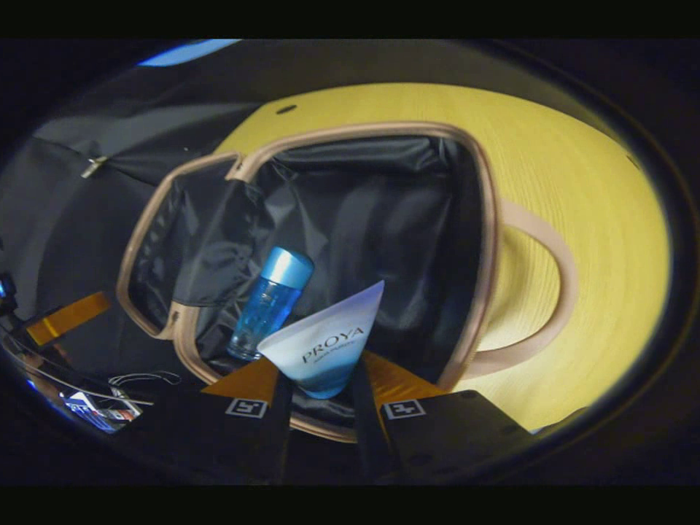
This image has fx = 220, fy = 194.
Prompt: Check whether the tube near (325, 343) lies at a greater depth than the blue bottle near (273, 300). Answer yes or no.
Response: no

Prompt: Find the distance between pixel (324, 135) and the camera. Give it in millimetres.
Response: About 185 millimetres.

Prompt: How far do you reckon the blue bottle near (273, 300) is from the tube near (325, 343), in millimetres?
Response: It's about 98 millimetres.

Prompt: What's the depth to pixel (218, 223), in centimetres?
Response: The camera is 18 centimetres from pixel (218, 223).

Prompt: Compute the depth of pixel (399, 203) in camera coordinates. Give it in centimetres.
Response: It's 20 centimetres away.

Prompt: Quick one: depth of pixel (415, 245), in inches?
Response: 8 inches, roughly.

